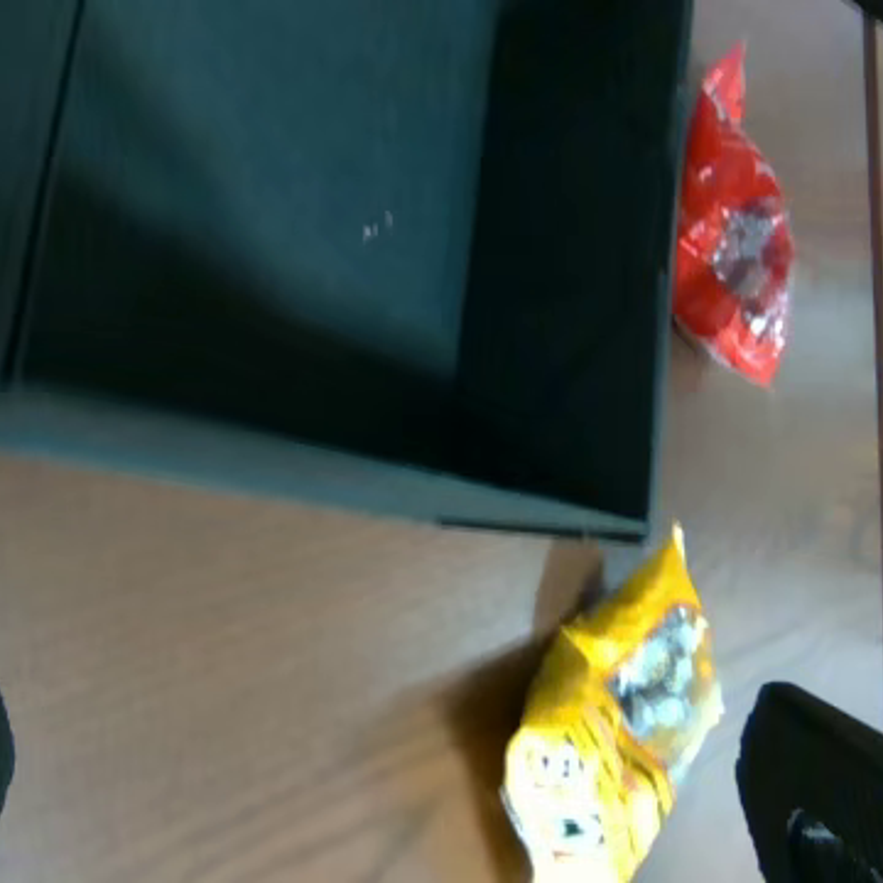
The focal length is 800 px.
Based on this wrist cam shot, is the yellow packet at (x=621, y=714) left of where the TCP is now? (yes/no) no
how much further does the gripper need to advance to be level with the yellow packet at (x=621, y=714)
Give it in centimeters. about 16.8cm
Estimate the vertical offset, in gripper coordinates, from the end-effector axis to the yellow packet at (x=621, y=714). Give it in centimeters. down: 16.7cm
